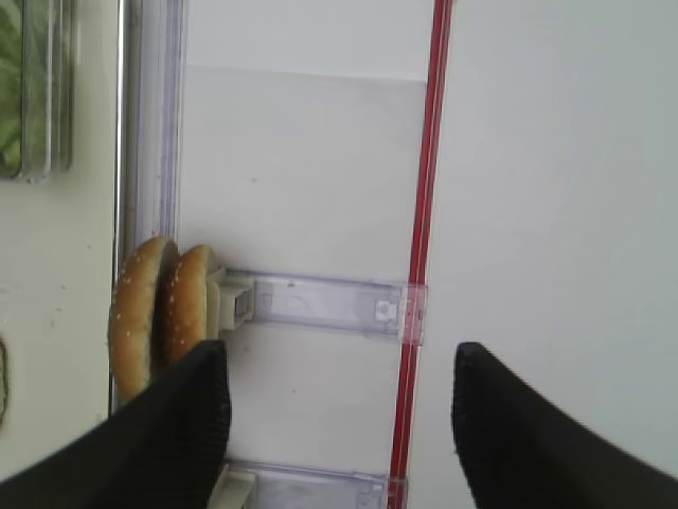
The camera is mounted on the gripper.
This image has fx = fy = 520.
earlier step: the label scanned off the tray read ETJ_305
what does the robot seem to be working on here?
some kind of burger or sandwich prep
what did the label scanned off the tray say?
the tray's label read ETJ_305.
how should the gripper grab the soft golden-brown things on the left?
gently, without squashing them
What is the depth value of the spot @ [422, 244], in mm? Tell me briefly.
Roughly 326 mm from the viewpoint.
How much farther than point [524, 456] is point [616, 30] from the camera, in mm? Answer in a sentence.
It's 228 mm deeper.
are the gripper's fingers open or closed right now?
the gripper's fingers are open.
what is distance of point [459, 293] to the camera
I need it in mm. Tell me briefly.
Close to 328 mm.
Give the depth of point [374, 419] relative to the camera. I need it in mm. Tell me briefly.
About 340 mm from the camera.
